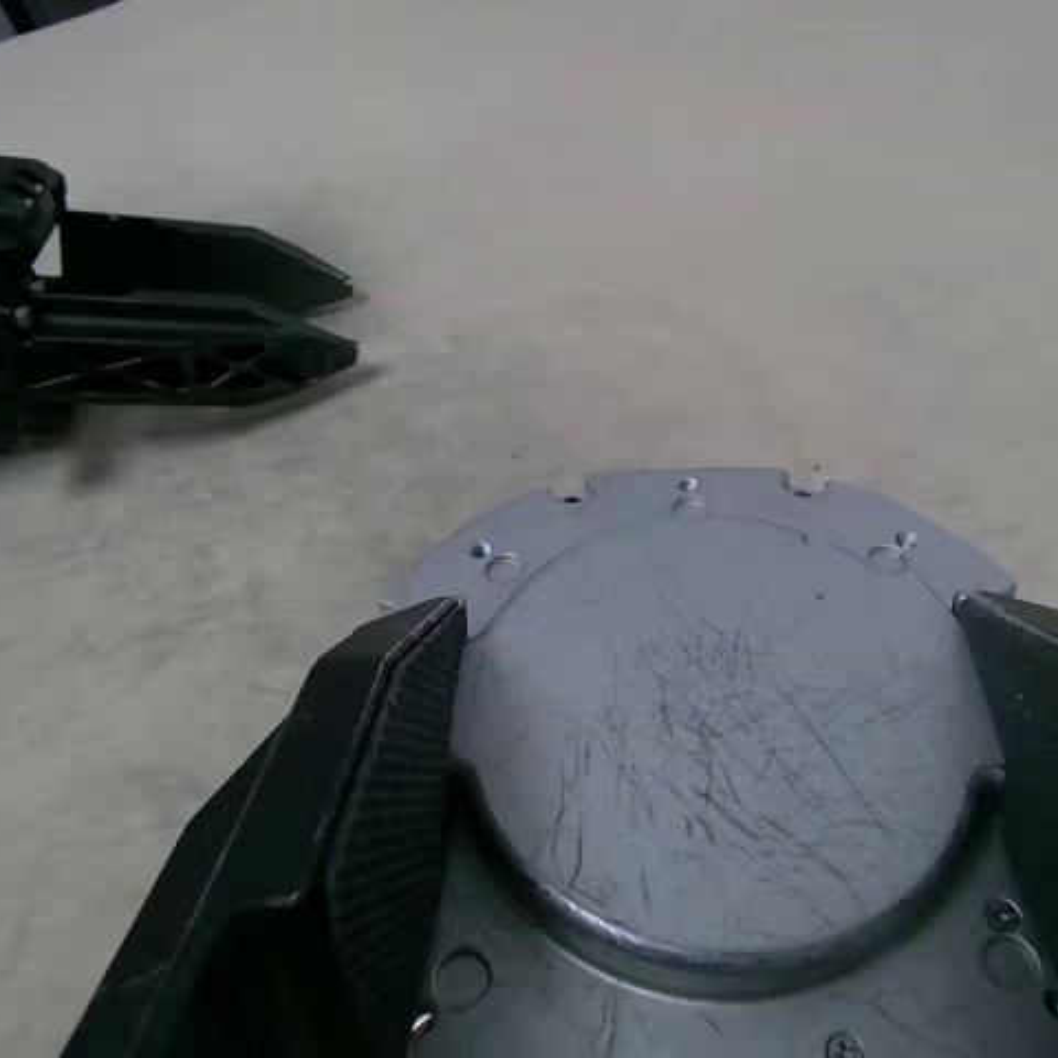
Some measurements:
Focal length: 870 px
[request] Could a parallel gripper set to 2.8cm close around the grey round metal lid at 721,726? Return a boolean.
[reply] false
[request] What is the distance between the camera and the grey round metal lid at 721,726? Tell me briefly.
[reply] The grey round metal lid at 721,726 sits about 9.5cm away.
